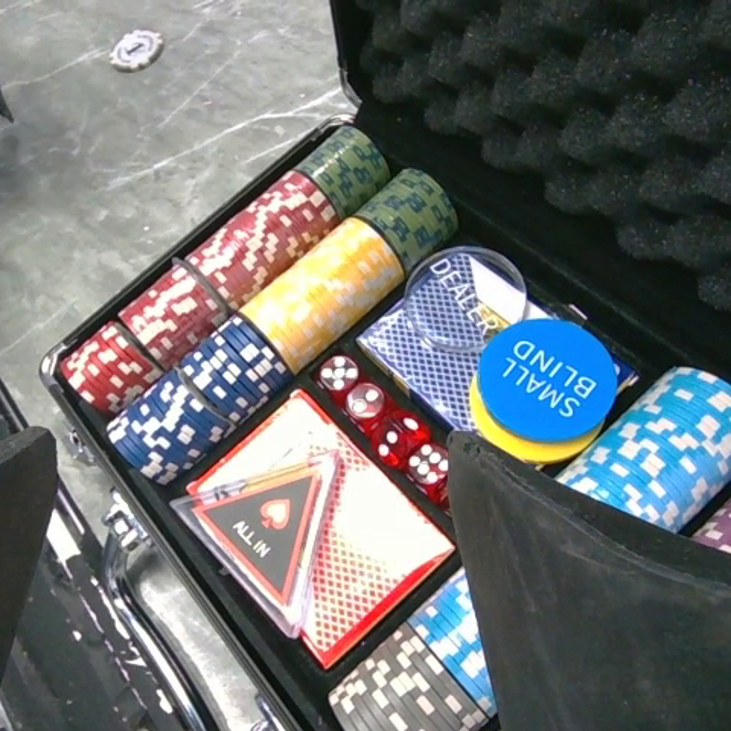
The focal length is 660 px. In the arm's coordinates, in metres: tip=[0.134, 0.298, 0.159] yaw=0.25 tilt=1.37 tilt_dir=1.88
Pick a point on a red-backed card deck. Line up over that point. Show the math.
Red-backed card deck: at (384, 547)
Going straight down, the gripper lands at: (344, 556)
Gap right in the picture ≈ 0.015 m
Gap up in the picture ≈ 0.002 m
Picture right, in the arm's axes = (cos(yaw), sin(yaw)) = (cos(0.25), sin(0.25)) = (0.969, 0.247)
Picture up, in the arm's axes = (-sin(yaw), cos(yaw)) = (-0.247, 0.969)
Move = gap right * picture right + gap up * picture up = 0.015 * (0.969, 0.247) + 0.002 * (-0.247, 0.969) = (0.014, 0.006) m
New position = tip + move = (0.134, 0.298) + (0.014, 0.006) = (0.148, 0.304) m
Length of the move = sqrt(0.014^2 + 0.006^2) = 0.015 m
Lined up before the move (within 0.02 m)? 0.015 < 0.02, so yes
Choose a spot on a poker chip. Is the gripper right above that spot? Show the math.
Poker chip: at (686, 437)
Going straight down, the gripper lands at: (344, 556)
Gap right in the picture ≈ 0.121 m
Gap up in the picture ≈ 0.028 m
Picture right, in the arm's axes = (cos(yaw), sin(yaw)) = (cos(0.25), sin(0.25)) = (0.969, 0.247)
Picture up, in the arm's axes = (-sin(yaw), cos(yaw)) = (-0.247, 0.969)
Move = gap right * picture right + gap up * picture up = 0.121 * (0.969, 0.247) + 0.028 * (-0.247, 0.969) = (0.110, 0.057) m
New position = tip + move = (0.134, 0.298) + (0.110, 0.057) = (0.244, 0.355) m
Length of the move = sqrt(0.110^2 + 0.057^2) = 0.124 m
Lined up (within 0.02 m)? 0.124 >= 0.02, so no
